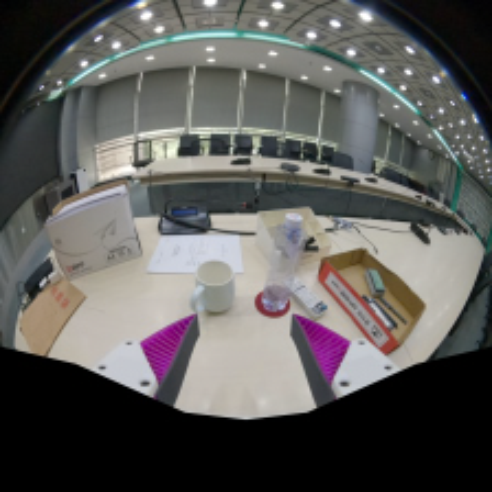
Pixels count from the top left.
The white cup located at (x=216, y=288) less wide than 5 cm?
nope
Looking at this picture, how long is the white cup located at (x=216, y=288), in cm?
approximately 11.0 cm
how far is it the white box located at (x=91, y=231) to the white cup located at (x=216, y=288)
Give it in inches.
approximately 16.4 in
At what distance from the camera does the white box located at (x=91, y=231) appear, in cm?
approximately 41.8 cm
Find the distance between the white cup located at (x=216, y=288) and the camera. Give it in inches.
approximately 14.8 in
